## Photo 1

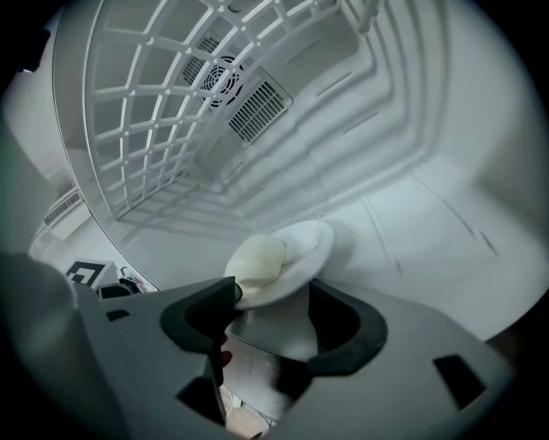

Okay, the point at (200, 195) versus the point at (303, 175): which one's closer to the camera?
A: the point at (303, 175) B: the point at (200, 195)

A: the point at (303, 175)

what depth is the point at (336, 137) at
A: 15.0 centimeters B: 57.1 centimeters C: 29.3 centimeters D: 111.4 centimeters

A: 15.0 centimeters

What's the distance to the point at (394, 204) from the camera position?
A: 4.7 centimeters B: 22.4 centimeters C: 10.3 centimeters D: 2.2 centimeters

C: 10.3 centimeters

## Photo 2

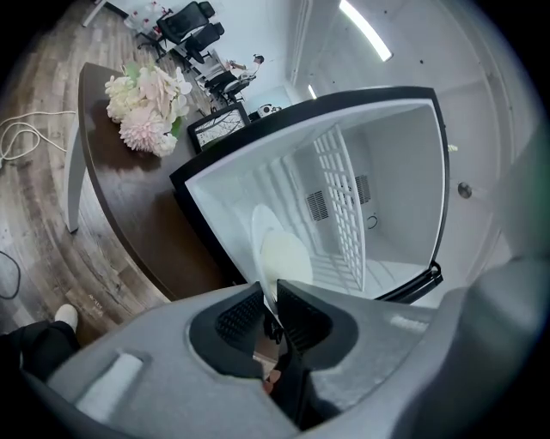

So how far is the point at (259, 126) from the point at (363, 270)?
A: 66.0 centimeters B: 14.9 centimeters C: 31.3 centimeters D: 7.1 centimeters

C: 31.3 centimeters

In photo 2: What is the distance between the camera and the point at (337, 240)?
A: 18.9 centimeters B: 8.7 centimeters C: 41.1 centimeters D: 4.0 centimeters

C: 41.1 centimeters

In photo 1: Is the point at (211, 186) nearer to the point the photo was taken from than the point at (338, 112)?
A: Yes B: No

B: No

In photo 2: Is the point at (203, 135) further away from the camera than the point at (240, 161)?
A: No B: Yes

B: Yes

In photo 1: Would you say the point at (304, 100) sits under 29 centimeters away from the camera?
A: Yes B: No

A: Yes

